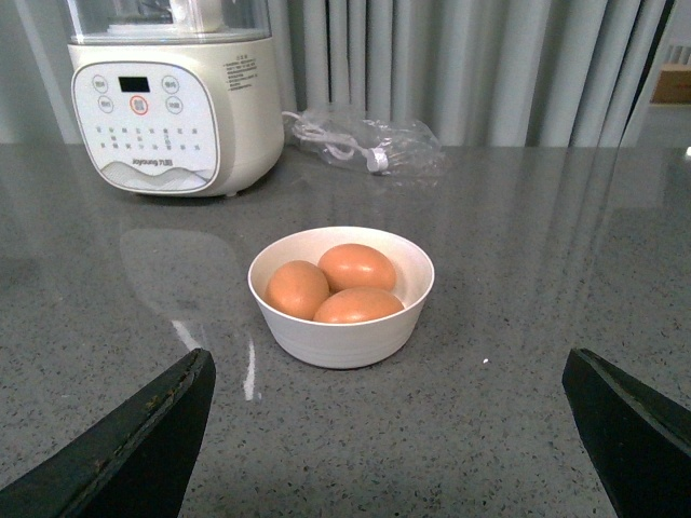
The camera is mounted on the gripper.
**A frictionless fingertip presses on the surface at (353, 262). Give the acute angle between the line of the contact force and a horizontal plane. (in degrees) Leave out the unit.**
64

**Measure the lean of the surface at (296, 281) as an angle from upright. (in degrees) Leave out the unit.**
80

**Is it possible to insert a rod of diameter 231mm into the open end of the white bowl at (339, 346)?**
No

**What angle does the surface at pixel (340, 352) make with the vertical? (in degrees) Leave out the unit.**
15

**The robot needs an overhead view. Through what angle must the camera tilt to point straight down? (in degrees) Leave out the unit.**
60

